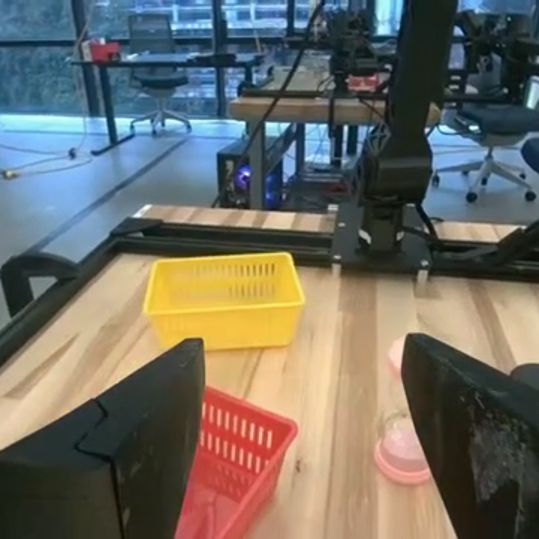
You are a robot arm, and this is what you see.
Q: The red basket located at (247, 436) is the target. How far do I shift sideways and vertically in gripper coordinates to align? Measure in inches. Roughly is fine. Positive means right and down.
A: (-1, 7)
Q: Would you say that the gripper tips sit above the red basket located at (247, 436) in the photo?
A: yes
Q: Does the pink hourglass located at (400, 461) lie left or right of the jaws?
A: right
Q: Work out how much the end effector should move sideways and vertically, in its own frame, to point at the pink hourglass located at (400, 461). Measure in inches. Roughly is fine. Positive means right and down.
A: (3, 7)
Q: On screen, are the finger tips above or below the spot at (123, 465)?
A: above
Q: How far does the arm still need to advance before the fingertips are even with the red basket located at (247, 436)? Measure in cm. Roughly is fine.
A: 18
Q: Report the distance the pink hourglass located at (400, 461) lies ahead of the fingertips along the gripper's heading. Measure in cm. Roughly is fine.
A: 18
